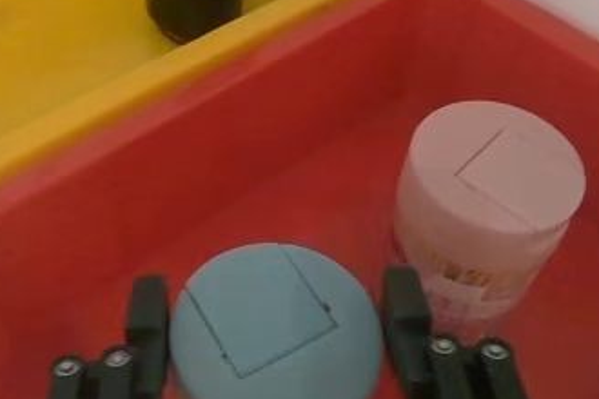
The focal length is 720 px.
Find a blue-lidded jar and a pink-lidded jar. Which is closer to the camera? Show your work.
Blue-lidded jar: at (271, 338), depth ≈ 16.6 cm
Pink-lidded jar: at (489, 191), depth ≈ 19.3 cm
Compare the depths: 16.6 < 19.3
Closer: blue-lidded jar
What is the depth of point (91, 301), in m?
0.249
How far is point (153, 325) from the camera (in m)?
0.159
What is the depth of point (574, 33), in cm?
25.9
